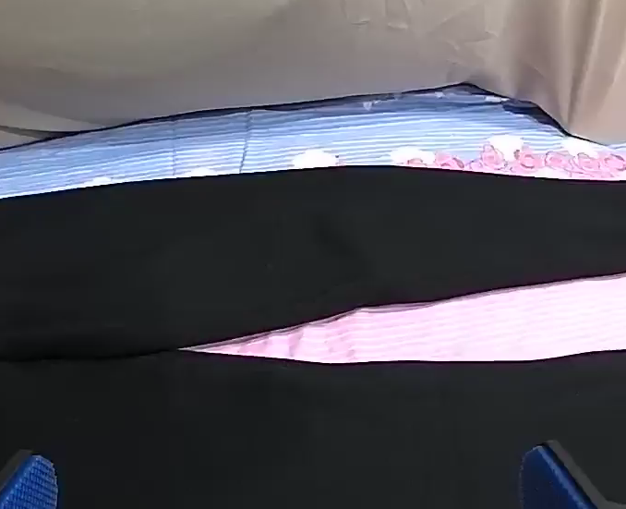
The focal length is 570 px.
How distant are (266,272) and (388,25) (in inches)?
9.27

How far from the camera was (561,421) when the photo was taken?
30.0cm

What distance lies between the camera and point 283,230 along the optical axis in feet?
1.371

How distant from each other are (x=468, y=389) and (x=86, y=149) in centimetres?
40.7

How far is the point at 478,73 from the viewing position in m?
0.530

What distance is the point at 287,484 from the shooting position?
26.9cm

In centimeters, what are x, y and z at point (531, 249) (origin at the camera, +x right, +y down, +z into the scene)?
(16.7, -0.5, 41.4)

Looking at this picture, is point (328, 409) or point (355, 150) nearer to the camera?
point (328, 409)

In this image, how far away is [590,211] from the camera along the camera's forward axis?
45.2 cm

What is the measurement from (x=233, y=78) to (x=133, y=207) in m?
0.144

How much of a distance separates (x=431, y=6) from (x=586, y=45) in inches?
6.43

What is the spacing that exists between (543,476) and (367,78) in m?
0.463

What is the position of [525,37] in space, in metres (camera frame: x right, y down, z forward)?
(0.202, -0.207, 0.486)

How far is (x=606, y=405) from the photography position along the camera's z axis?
0.307 meters

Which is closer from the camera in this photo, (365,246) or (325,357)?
(325,357)

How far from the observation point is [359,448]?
0.287m

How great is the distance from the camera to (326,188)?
0.457m

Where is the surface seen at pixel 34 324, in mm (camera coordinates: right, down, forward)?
(-174, 43, 325)

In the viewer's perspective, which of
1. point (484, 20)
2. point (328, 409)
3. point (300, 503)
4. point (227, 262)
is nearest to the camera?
point (300, 503)

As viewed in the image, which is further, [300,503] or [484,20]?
[484,20]

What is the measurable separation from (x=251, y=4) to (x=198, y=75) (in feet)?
0.288

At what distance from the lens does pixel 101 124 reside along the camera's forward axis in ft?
1.700

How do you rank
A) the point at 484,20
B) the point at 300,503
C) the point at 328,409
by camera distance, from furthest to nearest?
the point at 484,20 > the point at 328,409 > the point at 300,503
